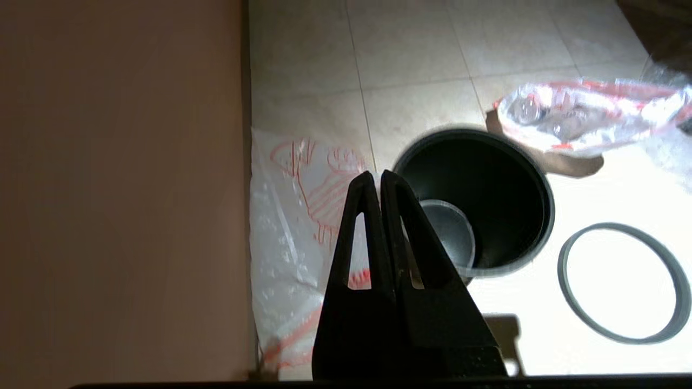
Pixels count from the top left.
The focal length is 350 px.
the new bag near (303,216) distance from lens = 27.5 inches
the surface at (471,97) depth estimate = 38.0 inches
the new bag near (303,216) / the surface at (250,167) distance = 7.0 inches
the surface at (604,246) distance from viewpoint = 31.1 inches
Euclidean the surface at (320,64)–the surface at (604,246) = 33.7 inches
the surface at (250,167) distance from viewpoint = 30.3 inches
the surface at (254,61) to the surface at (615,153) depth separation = 5.4 inches
